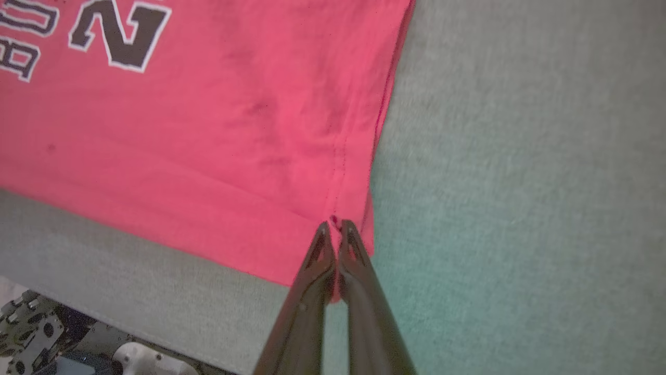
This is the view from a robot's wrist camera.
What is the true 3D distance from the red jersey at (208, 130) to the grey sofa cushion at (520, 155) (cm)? 17.0
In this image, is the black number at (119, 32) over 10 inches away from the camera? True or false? false
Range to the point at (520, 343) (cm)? 12.9
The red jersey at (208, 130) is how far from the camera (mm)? 148
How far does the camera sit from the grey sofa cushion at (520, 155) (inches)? 5.1
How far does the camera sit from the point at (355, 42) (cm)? 13.6
